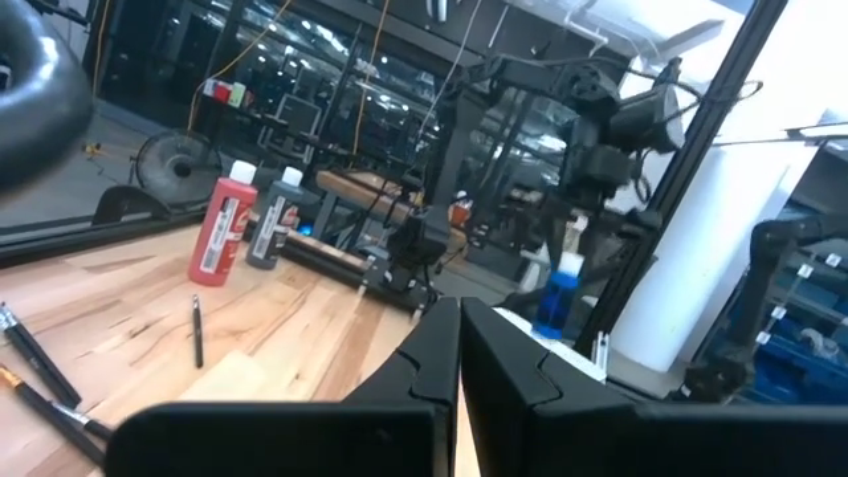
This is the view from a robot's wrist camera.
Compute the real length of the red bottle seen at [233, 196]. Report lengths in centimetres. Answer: 16.6 centimeters
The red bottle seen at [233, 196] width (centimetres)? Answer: 4.7 centimeters
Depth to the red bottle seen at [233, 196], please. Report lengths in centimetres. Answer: 53.2 centimeters
